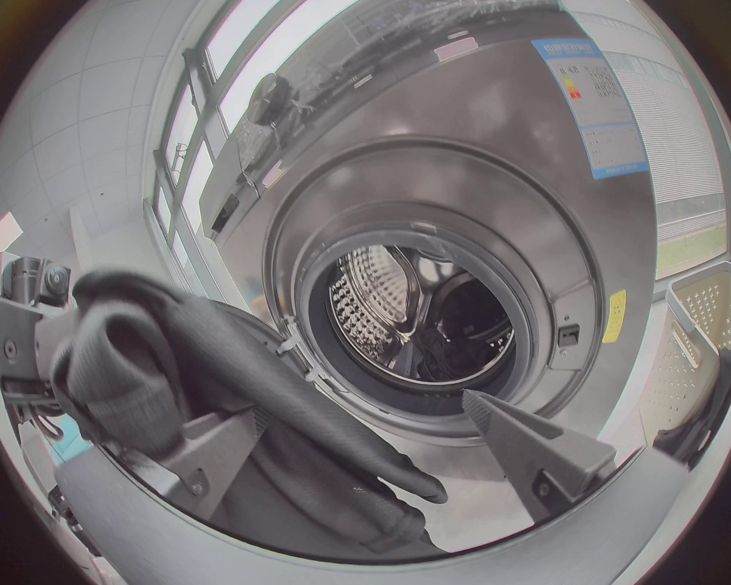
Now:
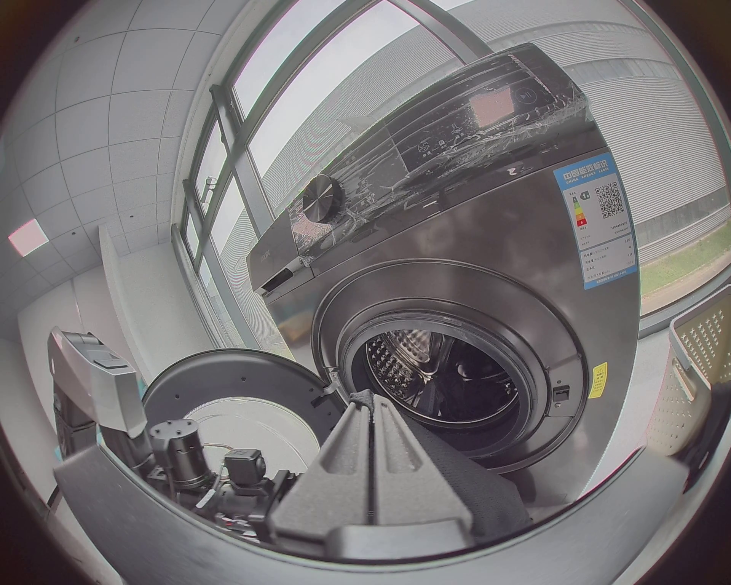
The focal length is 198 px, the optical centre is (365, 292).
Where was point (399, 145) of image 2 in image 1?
[352, 27]
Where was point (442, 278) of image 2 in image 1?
[407, 167]
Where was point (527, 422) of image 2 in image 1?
[525, 376]
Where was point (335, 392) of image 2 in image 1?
[294, 348]
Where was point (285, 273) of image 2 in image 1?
[232, 202]
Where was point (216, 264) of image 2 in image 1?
[189, 237]
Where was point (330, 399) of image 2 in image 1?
[289, 356]
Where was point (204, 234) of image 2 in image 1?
[175, 205]
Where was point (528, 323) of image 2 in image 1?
[526, 228]
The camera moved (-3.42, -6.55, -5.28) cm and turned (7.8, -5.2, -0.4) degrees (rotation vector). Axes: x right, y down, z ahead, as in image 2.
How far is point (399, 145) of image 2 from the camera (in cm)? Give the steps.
Match in image 1: (352, 27)
Lens distortion: too large to triangulate
Depth ~ 16.6 cm
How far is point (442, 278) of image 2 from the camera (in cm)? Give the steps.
Match in image 1: (407, 167)
Lens distortion: too large to triangulate
Depth ~ 20.2 cm
